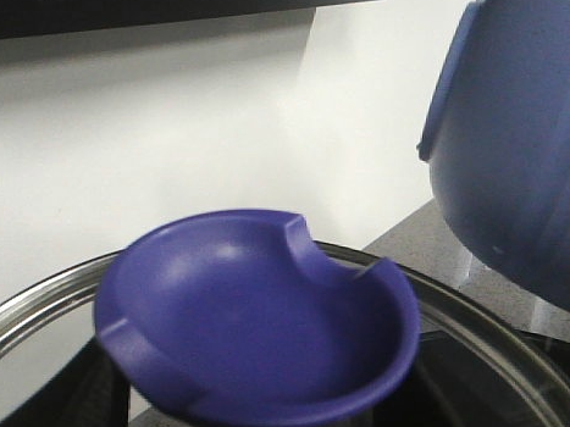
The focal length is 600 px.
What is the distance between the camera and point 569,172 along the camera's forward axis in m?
0.172

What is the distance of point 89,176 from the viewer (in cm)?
35.6

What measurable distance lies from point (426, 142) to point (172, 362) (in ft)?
0.493

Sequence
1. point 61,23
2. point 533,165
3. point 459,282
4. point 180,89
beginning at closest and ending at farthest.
point 533,165 < point 61,23 < point 180,89 < point 459,282

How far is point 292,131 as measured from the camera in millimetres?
522

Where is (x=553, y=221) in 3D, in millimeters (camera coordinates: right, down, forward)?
(78, 2, 180)

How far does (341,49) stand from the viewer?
1.798 feet

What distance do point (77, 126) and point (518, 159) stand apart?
0.805ft

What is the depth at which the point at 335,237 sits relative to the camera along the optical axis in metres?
0.647

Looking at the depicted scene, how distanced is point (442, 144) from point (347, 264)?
2.44 inches

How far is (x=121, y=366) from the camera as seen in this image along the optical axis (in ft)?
0.311

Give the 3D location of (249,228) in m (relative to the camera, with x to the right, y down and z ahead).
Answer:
(-0.008, 0.004, 0.143)

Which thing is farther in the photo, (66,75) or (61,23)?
(66,75)

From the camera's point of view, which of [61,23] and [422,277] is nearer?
[422,277]

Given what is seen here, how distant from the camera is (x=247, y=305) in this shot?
13.1 centimetres

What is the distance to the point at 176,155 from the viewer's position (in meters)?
0.412

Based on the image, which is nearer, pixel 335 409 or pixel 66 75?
pixel 335 409

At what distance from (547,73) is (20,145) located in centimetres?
25.4

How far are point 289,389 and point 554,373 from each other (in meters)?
0.086

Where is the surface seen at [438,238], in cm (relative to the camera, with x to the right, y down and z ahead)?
(18.8, 3.0, 74.8)

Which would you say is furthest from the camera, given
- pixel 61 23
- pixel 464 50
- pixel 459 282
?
pixel 459 282

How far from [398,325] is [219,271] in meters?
0.044

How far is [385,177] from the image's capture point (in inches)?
27.85
